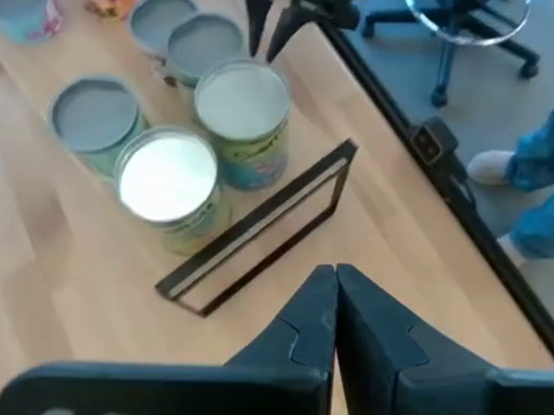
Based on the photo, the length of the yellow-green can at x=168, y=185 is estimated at 4 inches.
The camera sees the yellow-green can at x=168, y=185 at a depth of 11 inches.
